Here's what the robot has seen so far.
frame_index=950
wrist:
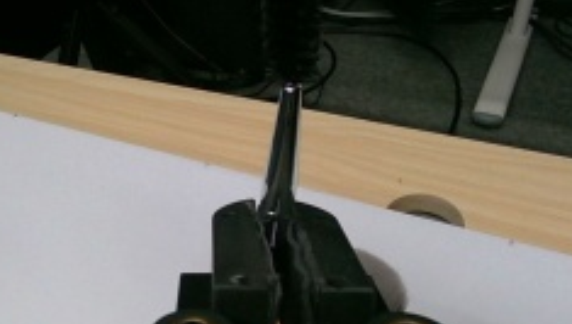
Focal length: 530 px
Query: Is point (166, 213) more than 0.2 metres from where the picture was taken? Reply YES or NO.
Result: YES.
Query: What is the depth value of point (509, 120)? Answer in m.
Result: 1.348 metres.
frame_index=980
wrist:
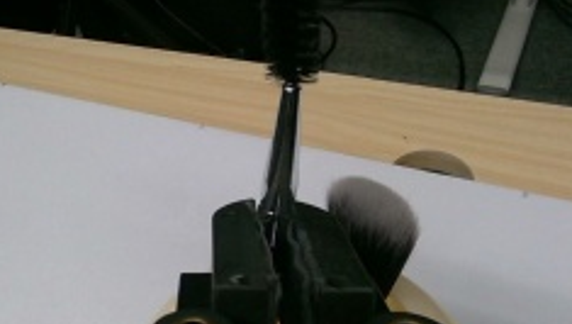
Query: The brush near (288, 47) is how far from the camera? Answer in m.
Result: 0.096 metres.
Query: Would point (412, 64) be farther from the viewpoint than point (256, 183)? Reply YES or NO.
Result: YES.
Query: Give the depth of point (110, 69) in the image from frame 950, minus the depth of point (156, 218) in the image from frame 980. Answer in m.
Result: 1.177 metres.
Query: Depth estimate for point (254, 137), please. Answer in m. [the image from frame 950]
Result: 0.422 metres.
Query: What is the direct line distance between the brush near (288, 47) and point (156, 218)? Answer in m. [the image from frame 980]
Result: 0.233 metres.
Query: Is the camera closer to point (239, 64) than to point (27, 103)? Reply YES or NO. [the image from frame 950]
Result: NO.
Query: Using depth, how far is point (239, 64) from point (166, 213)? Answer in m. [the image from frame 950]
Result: 1.210 metres.
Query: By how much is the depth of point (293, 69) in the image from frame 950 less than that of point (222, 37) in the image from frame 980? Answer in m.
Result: 1.387 metres.
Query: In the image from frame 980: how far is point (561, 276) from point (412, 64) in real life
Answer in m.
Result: 1.243 metres.
